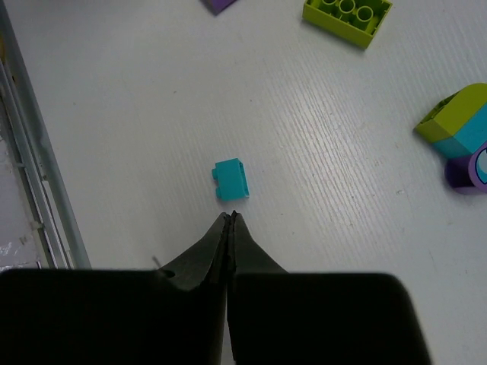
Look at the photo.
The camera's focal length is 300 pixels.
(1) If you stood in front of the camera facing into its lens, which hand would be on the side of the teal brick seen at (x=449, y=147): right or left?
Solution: left
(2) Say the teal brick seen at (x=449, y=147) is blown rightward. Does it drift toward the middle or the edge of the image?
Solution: the edge
